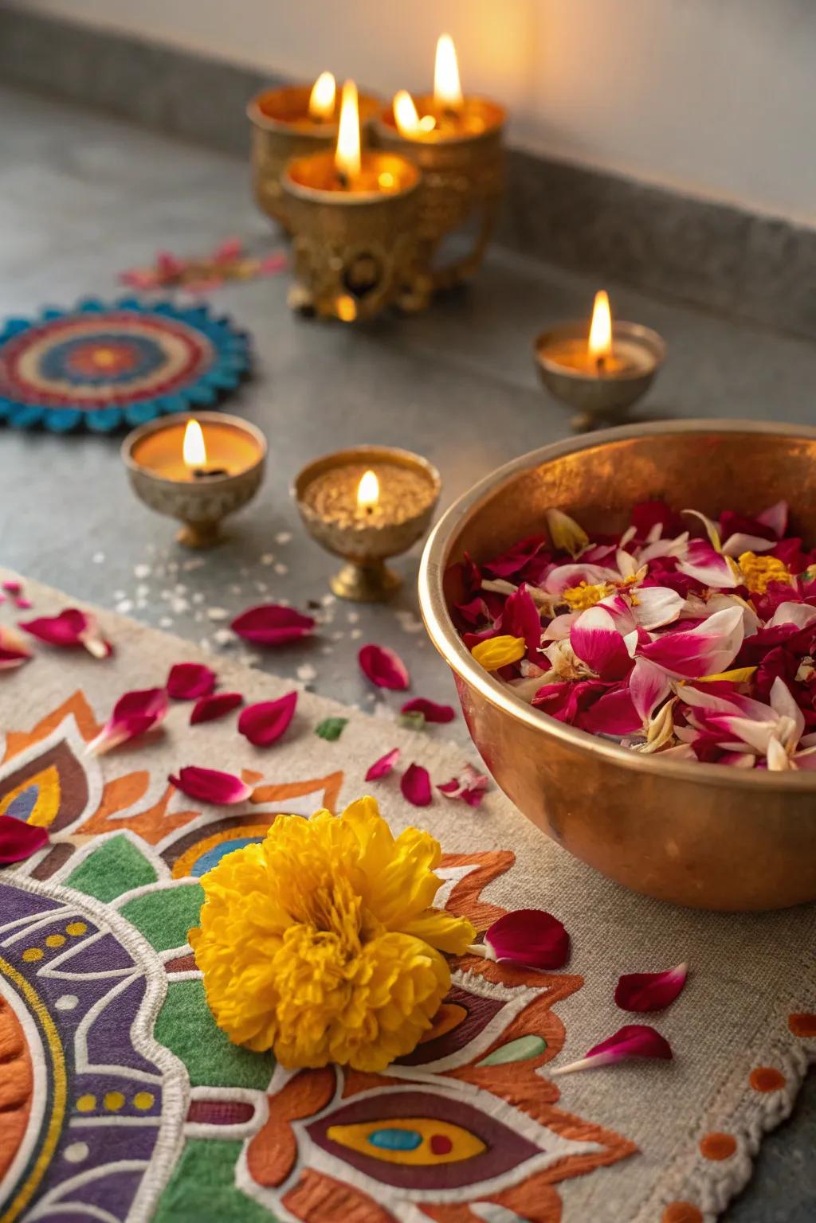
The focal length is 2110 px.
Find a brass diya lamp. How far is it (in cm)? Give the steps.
Pixel: (449, 166)
Edges: (441, 34), (461, 279)
Size in pixels = sqrt((461 - 441)^2 + (279 - 34)^2) = 246 px
Real size: about 10.5 cm
Distance = focal length * real size / size in pixels = 2110 * 10.5 / 246 = 90.1 cm
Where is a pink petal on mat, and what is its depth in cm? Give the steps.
Pixel: (621, 1049)
Edges: (548, 1072), (664, 1037)
Size in pixels = sqrt((664 - 548)^2 + (1072 - 1037)^2) = 121 px
Real size: about 3.1 cm
Distance = focal length * real size / size in pixels = 2110 * 3.1 / 121 = 54.1 cm
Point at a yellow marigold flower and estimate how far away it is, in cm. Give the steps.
Pixel: (327, 940)
Edges: (219, 1026), (439, 850)
Size in pixels = sqrt((439 - 219)^2 + (1026 - 850)^2) = 282 px
Real size: about 7.2 cm
Distance = focal length * real size / size in pixels = 2110 * 7.2 / 282 = 53.9 cm
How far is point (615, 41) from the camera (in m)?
0.877
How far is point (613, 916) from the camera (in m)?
0.580
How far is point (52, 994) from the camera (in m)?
0.560
